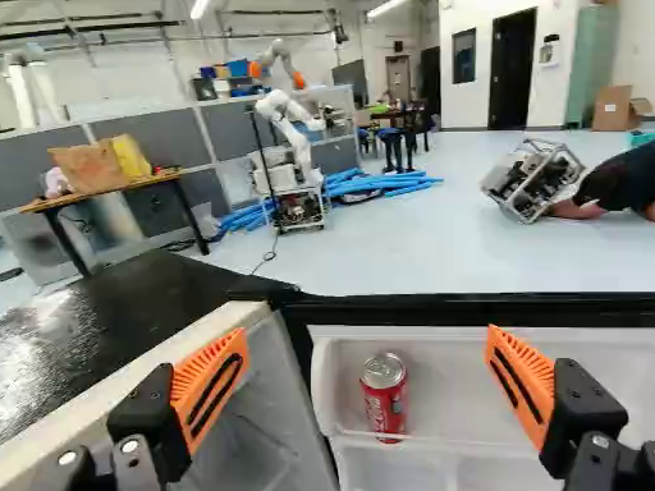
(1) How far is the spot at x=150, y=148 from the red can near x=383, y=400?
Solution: From the spot at x=150, y=148 to the red can near x=383, y=400 it is 312 cm.
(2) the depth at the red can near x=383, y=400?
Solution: The camera sees the red can near x=383, y=400 at a depth of 33 cm.
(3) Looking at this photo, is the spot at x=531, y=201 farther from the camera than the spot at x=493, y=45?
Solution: No.
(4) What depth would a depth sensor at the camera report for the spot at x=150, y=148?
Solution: The spot at x=150, y=148 appears at a camera distance of 285 cm.
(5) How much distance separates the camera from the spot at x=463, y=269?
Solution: The distance between the lens and the spot at x=463, y=269 is 184 cm.
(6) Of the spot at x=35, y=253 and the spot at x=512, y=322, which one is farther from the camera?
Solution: Comparing the spot at x=512, y=322 with the spot at x=35, y=253, the object at greater depth is the spot at x=35, y=253.
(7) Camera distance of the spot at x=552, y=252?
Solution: The distance from the camera to the spot at x=552, y=252 is 180 cm.
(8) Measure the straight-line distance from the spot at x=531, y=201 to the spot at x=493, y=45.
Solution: The distance separating the spot at x=531, y=201 and the spot at x=493, y=45 is roughly 576 cm.
